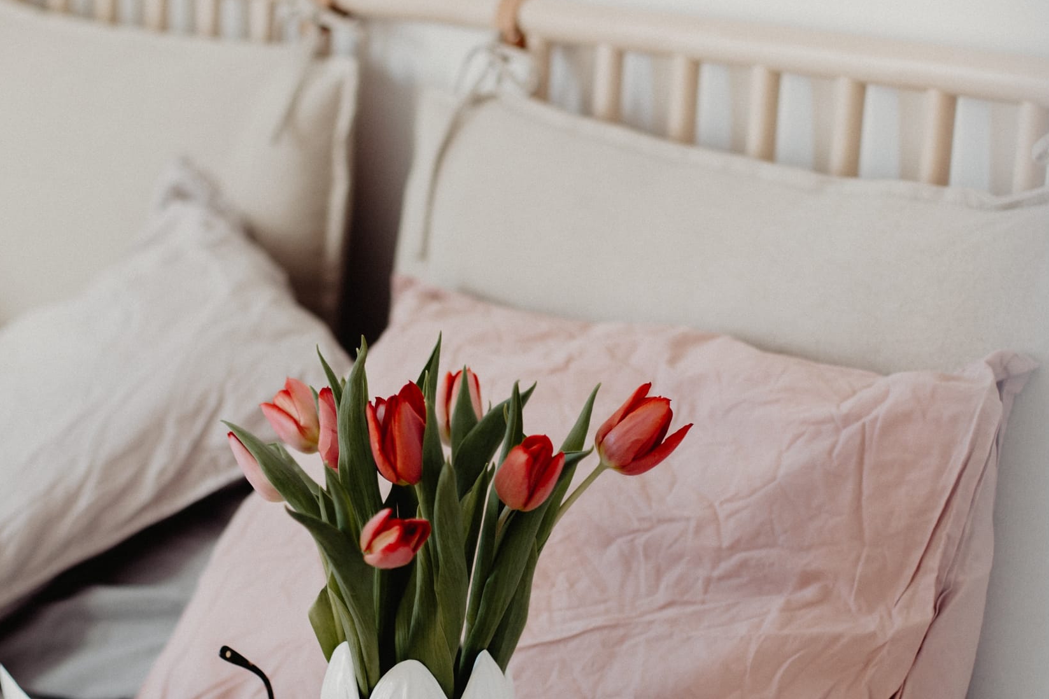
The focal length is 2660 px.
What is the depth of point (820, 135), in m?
2.08
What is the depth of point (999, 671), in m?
1.83
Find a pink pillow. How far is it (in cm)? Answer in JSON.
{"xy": [682, 623], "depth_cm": 175.5}
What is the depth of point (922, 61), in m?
1.93
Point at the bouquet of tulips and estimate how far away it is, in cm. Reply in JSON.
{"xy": [435, 508], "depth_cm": 158.6}
